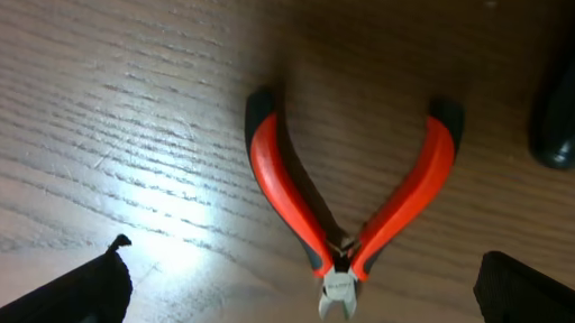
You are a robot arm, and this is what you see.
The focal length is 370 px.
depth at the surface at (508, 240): 16.0cm
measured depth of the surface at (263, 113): 12.9cm
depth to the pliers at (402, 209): 14.0cm
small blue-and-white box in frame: no
